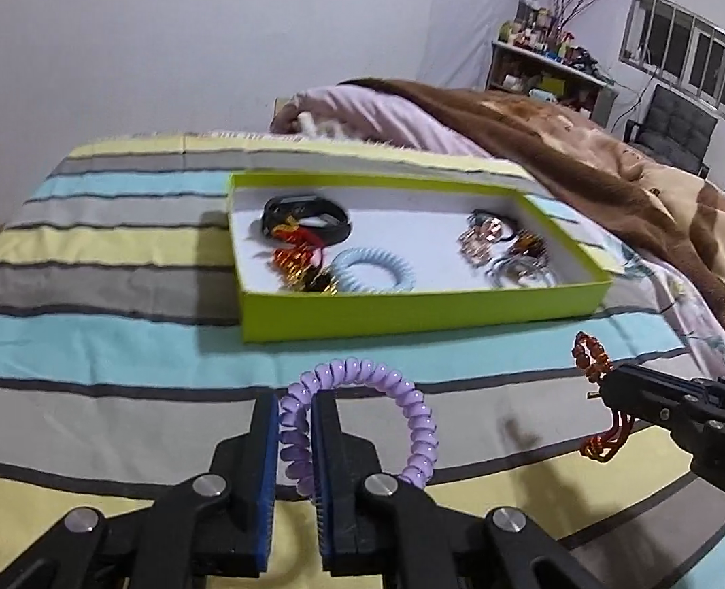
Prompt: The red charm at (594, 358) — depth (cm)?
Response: 19.1 centimeters

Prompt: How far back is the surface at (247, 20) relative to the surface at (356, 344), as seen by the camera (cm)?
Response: 88.5 centimeters

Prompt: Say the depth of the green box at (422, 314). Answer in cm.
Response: 23.6 centimeters

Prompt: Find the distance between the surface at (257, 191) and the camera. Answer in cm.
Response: 31.4 centimeters

